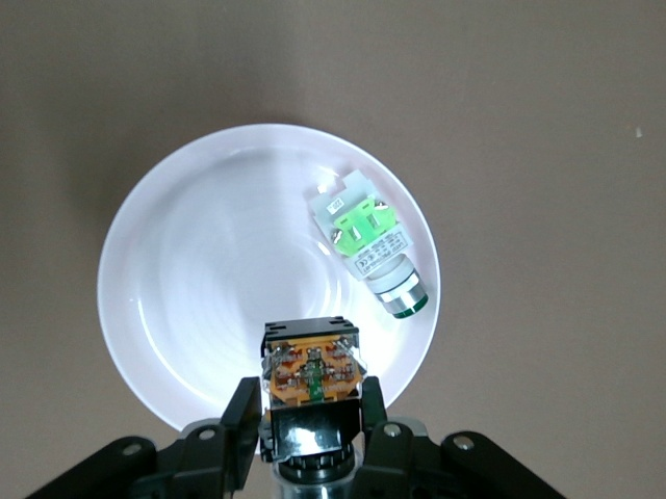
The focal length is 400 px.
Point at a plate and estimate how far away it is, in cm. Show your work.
Position in the image: (215, 252)
Edges: (98, 291), (435, 251)
Apparent span = sqrt((435 - 98)^2 + (291 - 251)^2) = 339 px
Physical span: about 18.1 cm
Distance from the camera = focal length * physical span / apparent span = 400 * 18.1 / 339 = 21.4 cm
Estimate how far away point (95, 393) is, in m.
0.231
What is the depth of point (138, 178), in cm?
21.7
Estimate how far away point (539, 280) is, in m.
0.258
